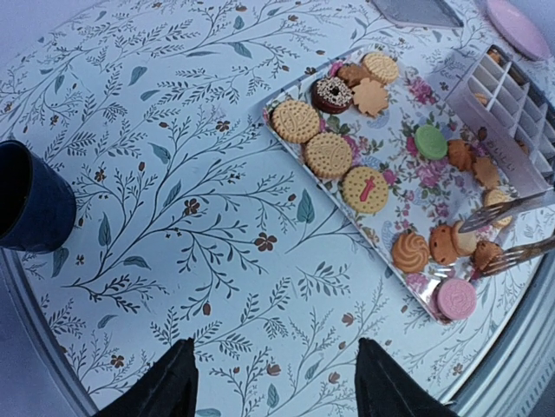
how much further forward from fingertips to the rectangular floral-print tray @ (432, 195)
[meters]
Ignoring sideways offset, the rectangular floral-print tray @ (432, 195) is ahead of the fingertips along the tool axis by 0.207 m.
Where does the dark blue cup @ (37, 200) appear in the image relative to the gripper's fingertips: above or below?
The dark blue cup @ (37, 200) appears above the gripper's fingertips in the image.
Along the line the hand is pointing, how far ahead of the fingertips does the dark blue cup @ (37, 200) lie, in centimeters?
The approach depth from the fingertips to the dark blue cup @ (37, 200) is about 10.3 cm.
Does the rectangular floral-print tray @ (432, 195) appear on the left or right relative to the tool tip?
Relative to the end effector, the rectangular floral-print tray @ (432, 195) falls on the right.
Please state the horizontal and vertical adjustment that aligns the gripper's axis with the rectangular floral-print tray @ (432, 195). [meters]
To center the rectangular floral-print tray @ (432, 195) on the tool axis, the gripper moves 0.170 m right and 0.029 m down.
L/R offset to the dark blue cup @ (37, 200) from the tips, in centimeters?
Measured sideways from the fingers, the position of the dark blue cup @ (37, 200) is 18.9 cm left.
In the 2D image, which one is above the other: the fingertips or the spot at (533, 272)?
The spot at (533, 272) appears above the fingertips in the 2D image.
